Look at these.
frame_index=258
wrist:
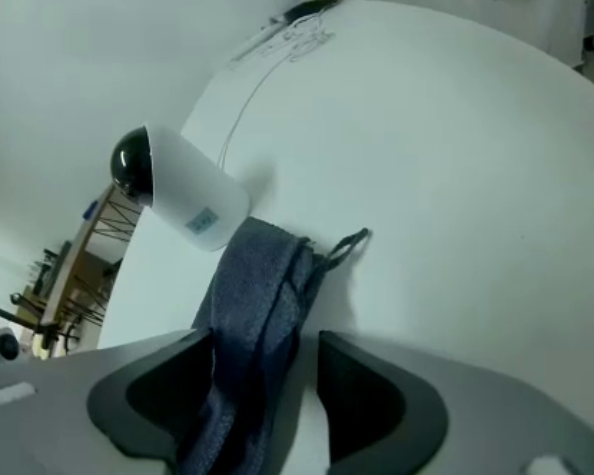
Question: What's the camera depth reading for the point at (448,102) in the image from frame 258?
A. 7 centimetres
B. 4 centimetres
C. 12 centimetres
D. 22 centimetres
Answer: C.

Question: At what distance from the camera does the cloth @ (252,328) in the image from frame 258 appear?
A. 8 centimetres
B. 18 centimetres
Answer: A.

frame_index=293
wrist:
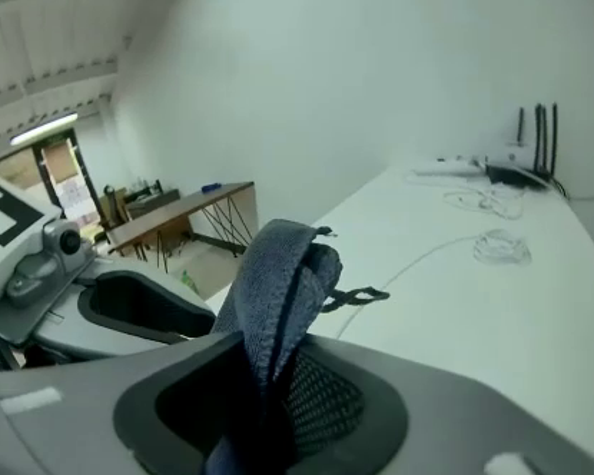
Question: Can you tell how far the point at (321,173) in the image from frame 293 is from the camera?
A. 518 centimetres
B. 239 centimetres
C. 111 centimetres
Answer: C.

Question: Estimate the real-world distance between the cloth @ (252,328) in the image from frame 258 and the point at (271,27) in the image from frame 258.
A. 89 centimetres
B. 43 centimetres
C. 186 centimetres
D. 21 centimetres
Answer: A.

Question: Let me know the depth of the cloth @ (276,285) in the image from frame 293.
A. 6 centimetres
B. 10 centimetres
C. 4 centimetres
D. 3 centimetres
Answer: B.

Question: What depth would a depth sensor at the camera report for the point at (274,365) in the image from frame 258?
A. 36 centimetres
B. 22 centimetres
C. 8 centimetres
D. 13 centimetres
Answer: C.

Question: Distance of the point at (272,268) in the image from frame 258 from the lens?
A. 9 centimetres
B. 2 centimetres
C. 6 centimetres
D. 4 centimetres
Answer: A.

